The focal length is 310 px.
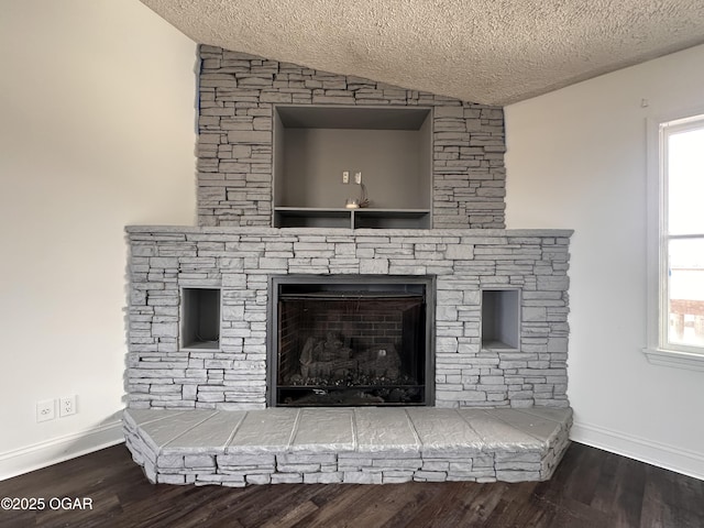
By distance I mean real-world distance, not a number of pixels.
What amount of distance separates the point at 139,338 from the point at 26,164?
116cm

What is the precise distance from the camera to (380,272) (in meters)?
2.11

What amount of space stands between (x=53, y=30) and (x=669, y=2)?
3202 millimetres

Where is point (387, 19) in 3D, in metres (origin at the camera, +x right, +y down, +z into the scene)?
(0.20, -1.36, 1.70)

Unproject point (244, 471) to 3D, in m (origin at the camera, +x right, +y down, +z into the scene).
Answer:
(-0.57, 1.11, 1.63)

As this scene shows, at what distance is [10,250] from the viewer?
64.4 inches

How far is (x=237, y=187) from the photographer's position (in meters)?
2.32

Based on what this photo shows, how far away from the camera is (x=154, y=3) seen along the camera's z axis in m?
1.98

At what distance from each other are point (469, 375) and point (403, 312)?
62cm

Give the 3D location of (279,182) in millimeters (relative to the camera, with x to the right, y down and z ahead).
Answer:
(-593, -674, 2516)

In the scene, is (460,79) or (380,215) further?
(380,215)

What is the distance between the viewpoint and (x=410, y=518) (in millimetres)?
1421

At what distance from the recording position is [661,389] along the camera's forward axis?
1.84 metres

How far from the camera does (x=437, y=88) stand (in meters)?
2.27

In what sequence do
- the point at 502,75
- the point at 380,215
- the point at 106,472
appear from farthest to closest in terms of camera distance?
1. the point at 380,215
2. the point at 502,75
3. the point at 106,472

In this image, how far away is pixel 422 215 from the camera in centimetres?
250

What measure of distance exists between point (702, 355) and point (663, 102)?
1491 mm

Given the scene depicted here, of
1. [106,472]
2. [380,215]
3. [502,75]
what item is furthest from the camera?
[380,215]

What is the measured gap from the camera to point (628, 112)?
194 centimetres

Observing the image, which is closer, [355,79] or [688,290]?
[688,290]

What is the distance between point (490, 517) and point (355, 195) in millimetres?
2318

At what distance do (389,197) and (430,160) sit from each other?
0.50 m
